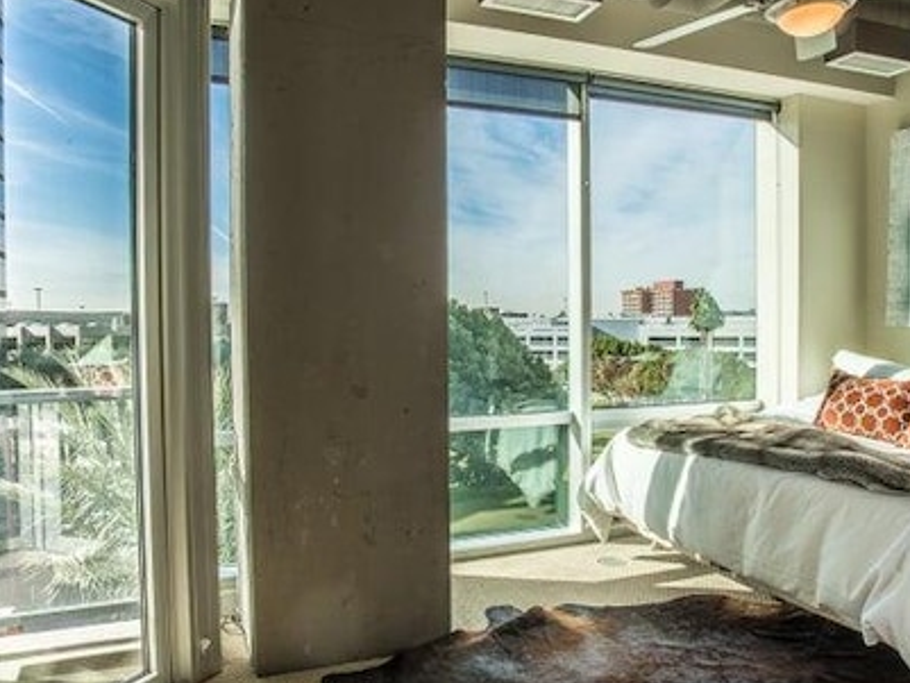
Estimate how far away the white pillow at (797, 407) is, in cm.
457.4
